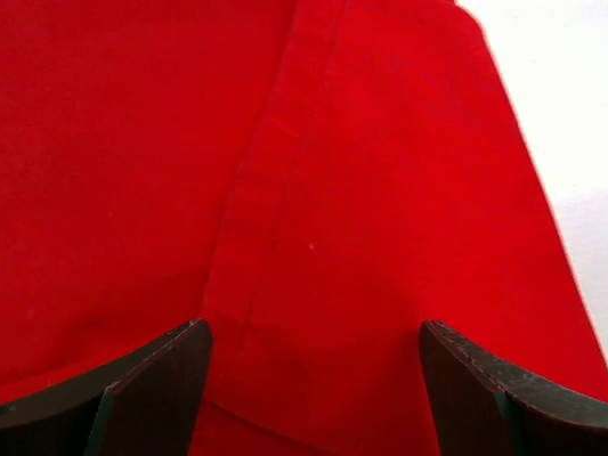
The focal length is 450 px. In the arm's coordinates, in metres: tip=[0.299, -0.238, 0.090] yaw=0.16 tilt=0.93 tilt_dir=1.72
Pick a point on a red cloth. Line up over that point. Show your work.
Red cloth: at (305, 176)
Going straight down, the gripper lands at: (312, 327)
Gap right in the picture ~ -0.003 m
Gap up in the picture ~ 0.056 m
Picture right, in the arm's axes = (cos(yaw), sin(yaw)) = (cos(0.16), sin(0.16)) = (0.987, 0.159)
Picture up, in the arm's axes = (-sin(yaw), cos(yaw)) = (-0.159, 0.987)
Move = gap right * picture right + gap up * picture up = -0.003 * (0.987, 0.159) + 0.056 * (-0.159, 0.987) = (-0.012, 0.055) m
New position = tip + move = (0.299, -0.238) + (-0.012, 0.055) = (0.287, -0.183) m
Length of the move = sqrt((-0.012)**2 + 0.055**2) = 0.056 m
Lined up already (within 0.02 m)? 0.056 >= 0.02, so no
